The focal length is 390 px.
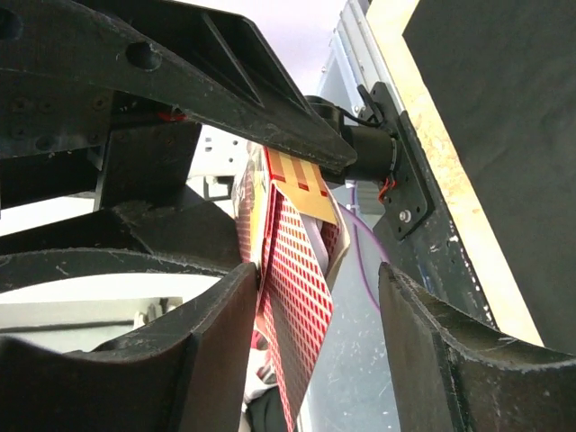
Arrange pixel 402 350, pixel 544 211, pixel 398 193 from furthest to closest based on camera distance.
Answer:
pixel 398 193 → pixel 544 211 → pixel 402 350

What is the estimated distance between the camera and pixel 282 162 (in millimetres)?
134

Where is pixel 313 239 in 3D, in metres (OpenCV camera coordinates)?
(0.007, 0.007, 0.109)

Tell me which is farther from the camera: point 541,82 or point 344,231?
point 541,82

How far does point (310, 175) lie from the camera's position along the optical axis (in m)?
0.135

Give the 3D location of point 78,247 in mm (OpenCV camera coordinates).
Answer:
(-82, 13, 160)

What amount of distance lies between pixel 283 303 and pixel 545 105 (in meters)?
0.259

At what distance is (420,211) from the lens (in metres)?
0.398

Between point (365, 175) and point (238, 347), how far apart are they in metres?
0.357

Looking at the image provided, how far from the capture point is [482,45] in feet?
1.083

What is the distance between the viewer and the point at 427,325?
8.3cm

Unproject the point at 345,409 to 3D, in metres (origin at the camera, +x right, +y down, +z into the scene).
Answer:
(0.084, 0.283, 0.561)

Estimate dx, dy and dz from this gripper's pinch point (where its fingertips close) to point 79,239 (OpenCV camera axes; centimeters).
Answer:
(-9.4, -1.9, 1.6)

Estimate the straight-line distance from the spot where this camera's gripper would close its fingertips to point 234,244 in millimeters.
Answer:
56

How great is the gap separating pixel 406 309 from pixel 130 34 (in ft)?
0.358

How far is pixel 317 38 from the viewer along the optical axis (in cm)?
65.2

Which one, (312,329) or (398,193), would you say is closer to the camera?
(312,329)

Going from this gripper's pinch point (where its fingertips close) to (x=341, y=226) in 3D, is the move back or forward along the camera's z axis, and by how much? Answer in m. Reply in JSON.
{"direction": "back", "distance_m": 0.032}

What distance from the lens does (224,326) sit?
3.64 inches

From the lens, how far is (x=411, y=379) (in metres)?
0.094

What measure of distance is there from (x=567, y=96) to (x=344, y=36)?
16.37 inches

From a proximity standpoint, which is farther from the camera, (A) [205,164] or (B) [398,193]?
(B) [398,193]

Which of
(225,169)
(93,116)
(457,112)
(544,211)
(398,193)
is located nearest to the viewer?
(93,116)

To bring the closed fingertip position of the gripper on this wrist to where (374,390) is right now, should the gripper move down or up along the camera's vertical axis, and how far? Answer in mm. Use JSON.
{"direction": "down", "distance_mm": 192}

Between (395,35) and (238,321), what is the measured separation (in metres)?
0.462

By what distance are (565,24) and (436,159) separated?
6.25 inches

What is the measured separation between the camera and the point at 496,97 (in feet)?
1.028
